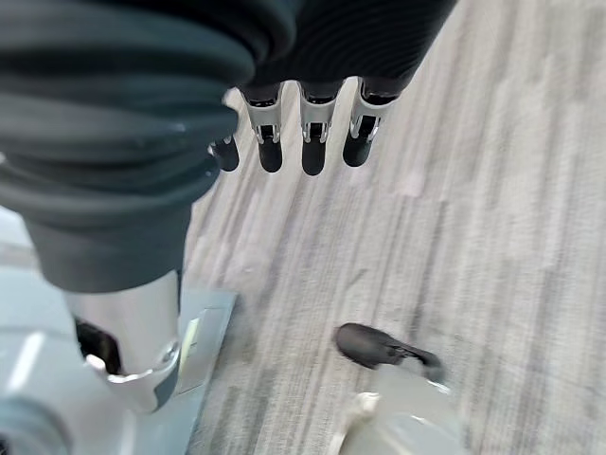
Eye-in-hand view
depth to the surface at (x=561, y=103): 584 millimeters.
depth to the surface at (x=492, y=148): 598 millimeters.
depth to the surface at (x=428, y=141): 631 millimeters.
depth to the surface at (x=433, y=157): 622 millimeters.
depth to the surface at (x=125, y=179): 50 millimeters.
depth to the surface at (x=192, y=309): 471 millimeters.
